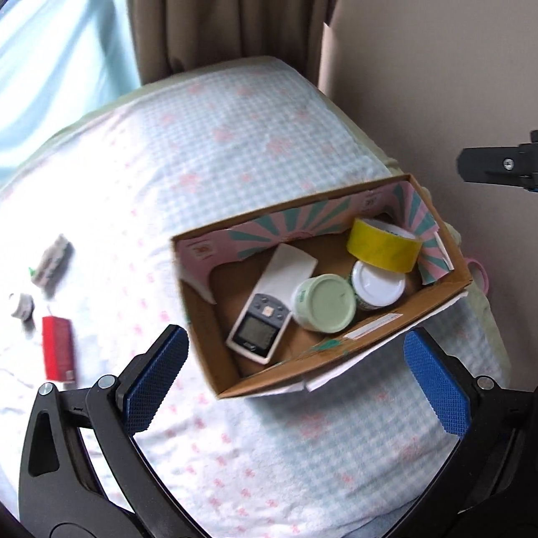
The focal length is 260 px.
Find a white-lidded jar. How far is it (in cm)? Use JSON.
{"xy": [376, 288], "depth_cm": 29.8}
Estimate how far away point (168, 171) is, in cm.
41.2
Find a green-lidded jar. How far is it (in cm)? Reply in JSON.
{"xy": [323, 303], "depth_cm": 28.8}
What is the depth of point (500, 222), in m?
0.39
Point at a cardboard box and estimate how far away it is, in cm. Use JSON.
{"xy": [231, 298], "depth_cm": 32.5}
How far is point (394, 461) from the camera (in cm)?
25.1
